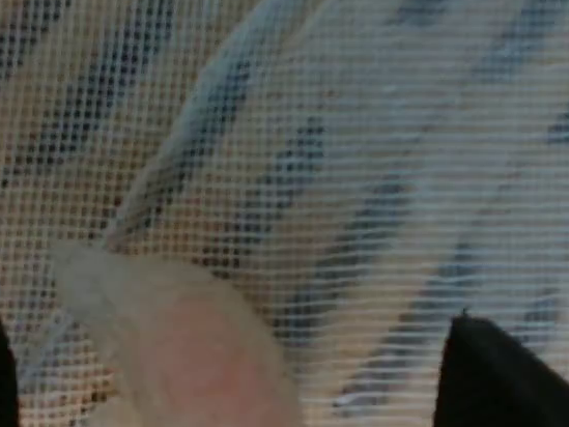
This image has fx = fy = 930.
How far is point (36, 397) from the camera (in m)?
0.132
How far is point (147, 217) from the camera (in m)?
0.134
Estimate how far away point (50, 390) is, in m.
0.132
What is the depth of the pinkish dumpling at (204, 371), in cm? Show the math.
True size: about 2.4 cm
Edge pixels: (114, 392), (283, 353)
Apparent size = sqrt((283 - 114)^2 + (392 - 353)^2) = 173 px
Depth = focal length * true size / apparent size = 930 * 2.4 / 173 = 12.9 cm
